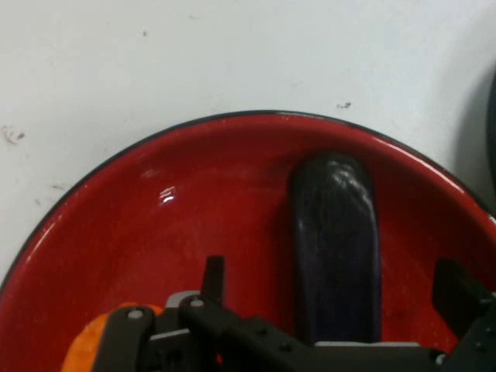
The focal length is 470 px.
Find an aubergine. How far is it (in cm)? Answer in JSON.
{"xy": [335, 248], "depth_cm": 20.4}
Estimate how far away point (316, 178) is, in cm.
21.2
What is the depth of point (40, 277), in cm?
22.1
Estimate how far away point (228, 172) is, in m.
0.251
